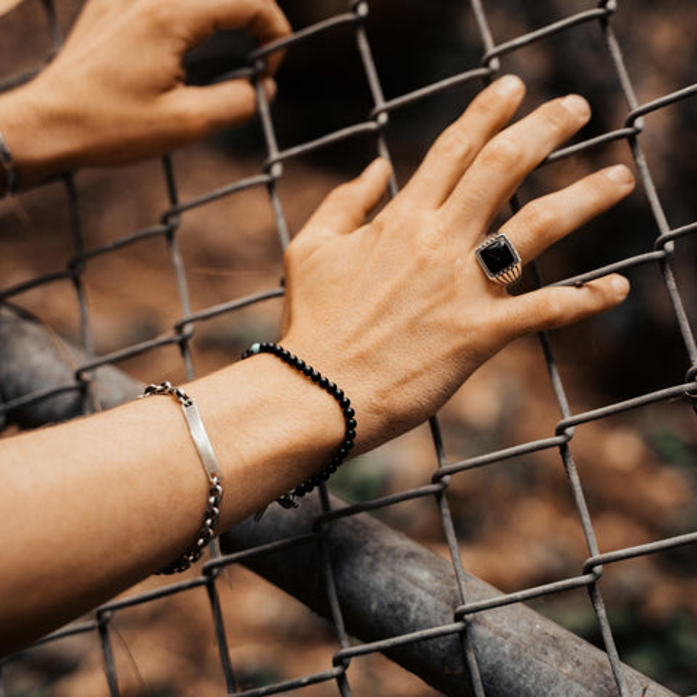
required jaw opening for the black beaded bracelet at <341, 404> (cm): 6.2
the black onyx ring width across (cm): 2.2
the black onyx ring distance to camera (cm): 48.2
